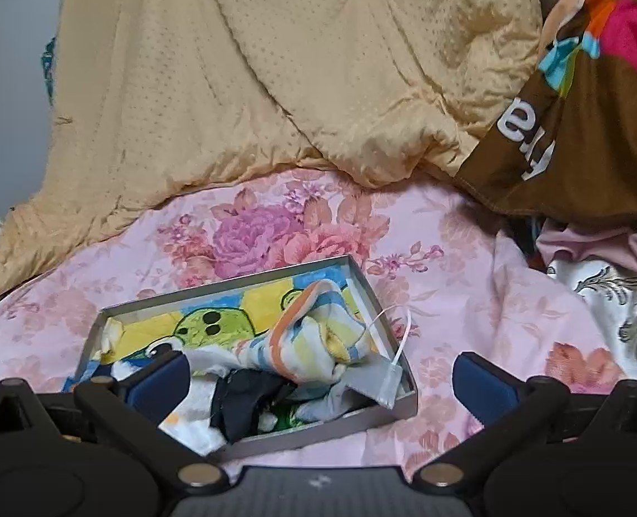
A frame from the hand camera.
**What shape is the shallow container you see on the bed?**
Rectangular

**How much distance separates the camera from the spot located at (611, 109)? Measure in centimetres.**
31.9 centimetres

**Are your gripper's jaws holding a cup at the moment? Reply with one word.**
No

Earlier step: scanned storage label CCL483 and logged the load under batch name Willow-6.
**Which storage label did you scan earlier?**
CCL483

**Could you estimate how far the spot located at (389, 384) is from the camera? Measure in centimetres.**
32.1 centimetres

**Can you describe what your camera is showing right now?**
My open gripper is in front of a shallow box of crumpled cloth items on a pink floral sheet, with a pale yellow quilt behind it.

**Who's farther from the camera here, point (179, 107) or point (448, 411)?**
point (179, 107)

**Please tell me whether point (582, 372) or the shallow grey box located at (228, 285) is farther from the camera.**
the shallow grey box located at (228, 285)

